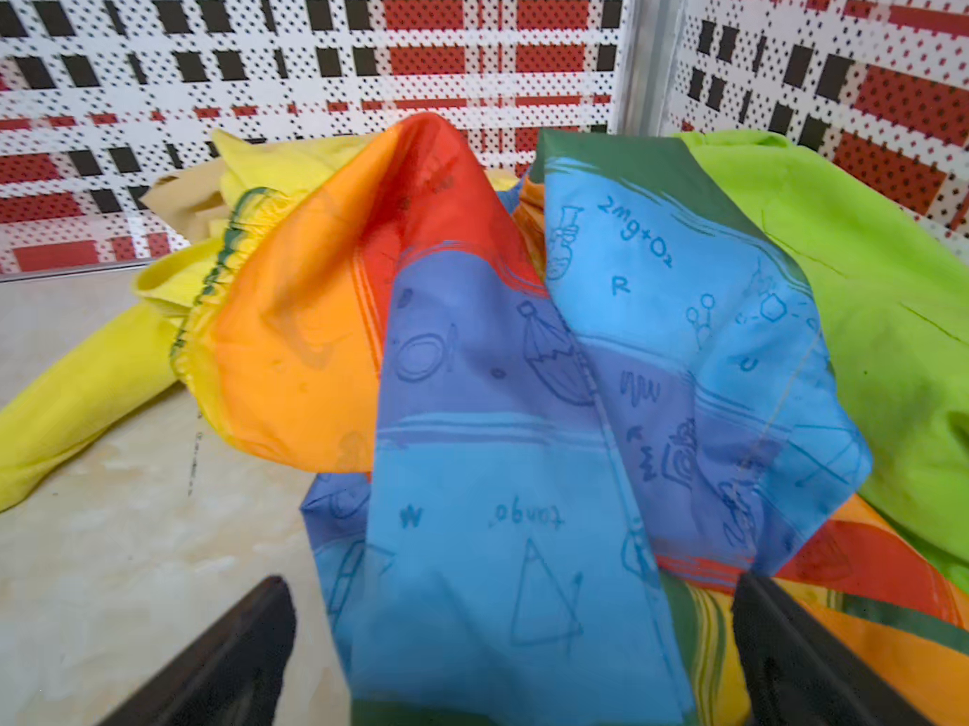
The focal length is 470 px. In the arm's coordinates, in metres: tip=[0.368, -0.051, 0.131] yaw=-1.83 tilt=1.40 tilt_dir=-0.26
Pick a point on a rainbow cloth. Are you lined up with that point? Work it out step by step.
Rainbow cloth: at (493, 436)
Spot straight below the gripper: (513, 606)
Offset right in the image ≈ -0.005 m
Offset up in the image ≈ 0.027 m
Image right, in the arm's axes = (cos(yaw), sin(yaw)) = (cos(-1.83), sin(-1.83)) = (-0.256, -0.967)
Image up, in the arm's axes = (-sin(yaw), cos(yaw)) = (0.967, -0.256)
Move = offset right × image right + offset up × image up = -0.005 × (-0.256, -0.967) + 0.027 × (0.967, -0.256) = (0.027, -0.002) m
Target = tip + move = (0.368, -0.051) + (0.027, -0.002) = (0.395, -0.053) m
Distance to move = √(0.027² + (-0.002)²) = 0.027 m
Lined up (within 0.02 m)? 0.027 ≥ 0.02, so no
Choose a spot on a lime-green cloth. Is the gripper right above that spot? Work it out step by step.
Lime-green cloth: at (894, 333)
Spot straight below the gripper: (513, 606)
Offset right in the image ≈ 0.139 m
Offset up in the image ≈ 0.092 m
Image right, in the arm's axes = (cos(yaw), sin(yaw)) = (cos(-1.83), sin(-1.83)) = (-0.256, -0.967)
Image up, in the arm's axes = (-sin(yaw), cos(yaw)) = (0.967, -0.256)
Move = offset right × image right + offset up × image up = 0.139 × (-0.256, -0.967) + 0.092 × (0.967, -0.256) = (0.053, -0.158) m
Target = tip + move = (0.368, -0.051) + (0.053, -0.158) = (0.421, -0.209) m
Distance to move = √(0.053² + (-0.158)²) = 0.167 m
Lined up (within 0.02 m)? 0.167 ≥ 0.02, so no
